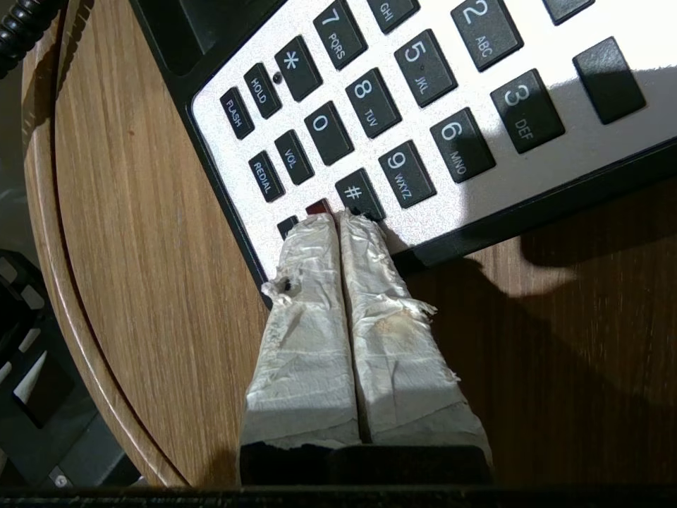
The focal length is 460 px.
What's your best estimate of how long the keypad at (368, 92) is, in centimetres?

1.5

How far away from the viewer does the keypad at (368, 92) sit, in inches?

4.5

